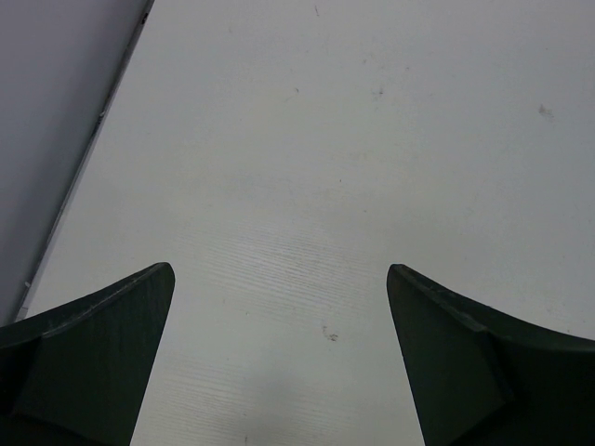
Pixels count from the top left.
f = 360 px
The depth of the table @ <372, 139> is 39.0 cm.
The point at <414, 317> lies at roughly 11.8 cm from the camera.
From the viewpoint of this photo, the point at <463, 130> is 39.6 cm away.
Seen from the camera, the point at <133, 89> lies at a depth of 39.8 cm.
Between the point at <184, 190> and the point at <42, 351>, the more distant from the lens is the point at <184, 190>.
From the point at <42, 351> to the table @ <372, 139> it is 36.6 cm.
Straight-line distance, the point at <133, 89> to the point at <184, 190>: 13.4 cm.
